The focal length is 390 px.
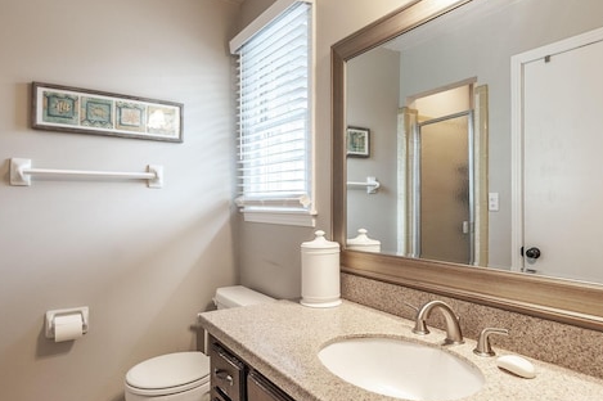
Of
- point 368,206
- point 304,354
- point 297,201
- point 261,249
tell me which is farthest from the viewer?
point 261,249

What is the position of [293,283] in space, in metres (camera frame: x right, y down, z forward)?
(-0.04, 0.42, 1.92)

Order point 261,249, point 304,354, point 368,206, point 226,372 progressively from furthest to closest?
1. point 261,249
2. point 368,206
3. point 226,372
4. point 304,354

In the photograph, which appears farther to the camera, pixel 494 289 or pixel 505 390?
pixel 494 289

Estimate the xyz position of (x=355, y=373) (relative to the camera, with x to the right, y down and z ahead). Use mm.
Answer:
(157, 505, 1119)

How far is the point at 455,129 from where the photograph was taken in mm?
1222

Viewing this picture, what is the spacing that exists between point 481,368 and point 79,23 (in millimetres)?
2317

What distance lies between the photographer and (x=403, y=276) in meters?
1.35

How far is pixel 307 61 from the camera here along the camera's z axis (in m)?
1.81

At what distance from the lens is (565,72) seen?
946mm

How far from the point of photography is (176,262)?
88.0 inches

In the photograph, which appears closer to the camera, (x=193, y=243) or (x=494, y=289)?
(x=494, y=289)

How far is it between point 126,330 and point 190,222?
2.24 feet

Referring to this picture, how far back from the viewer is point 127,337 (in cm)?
208

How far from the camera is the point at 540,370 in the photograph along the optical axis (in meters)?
0.89

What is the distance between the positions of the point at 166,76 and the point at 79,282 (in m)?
1.22

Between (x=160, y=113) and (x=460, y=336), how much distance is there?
1.88 m

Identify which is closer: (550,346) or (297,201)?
(550,346)

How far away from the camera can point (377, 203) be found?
1.50 metres

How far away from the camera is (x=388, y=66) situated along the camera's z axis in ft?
4.73

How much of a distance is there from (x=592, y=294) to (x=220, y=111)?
6.77ft

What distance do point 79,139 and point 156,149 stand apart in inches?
15.1

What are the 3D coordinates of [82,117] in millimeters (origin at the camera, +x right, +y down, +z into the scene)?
(-1126, -426, 1968)
